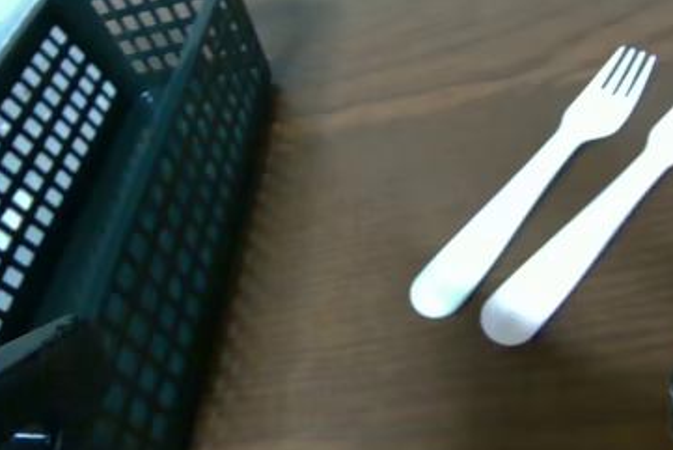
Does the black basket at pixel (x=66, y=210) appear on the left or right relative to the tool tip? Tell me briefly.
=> Left.
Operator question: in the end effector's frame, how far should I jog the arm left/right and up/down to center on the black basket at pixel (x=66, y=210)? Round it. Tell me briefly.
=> You'd move 0.17 metres left and 0.09 metres down.
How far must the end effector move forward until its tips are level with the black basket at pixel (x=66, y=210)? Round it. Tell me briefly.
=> Close to 0.20 metres.
